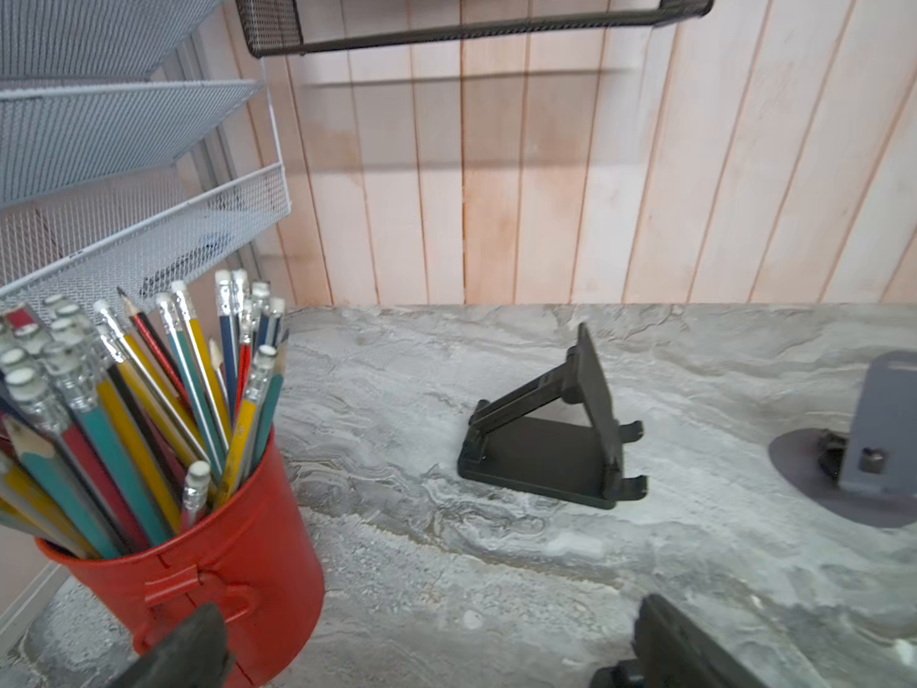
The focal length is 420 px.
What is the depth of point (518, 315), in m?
0.508
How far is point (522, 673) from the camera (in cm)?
21.4
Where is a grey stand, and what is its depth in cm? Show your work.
Location: (894, 471)
Opposite edges: (865, 523), (898, 350)
Apparent size = sqrt((898 - 865)^2 + (523 - 350)^2) = 176 px
Actual size: about 10.7 cm
Depth = focal length * actual size / apparent size = 420 * 10.7 / 176 = 25.5 cm
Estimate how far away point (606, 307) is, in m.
0.509
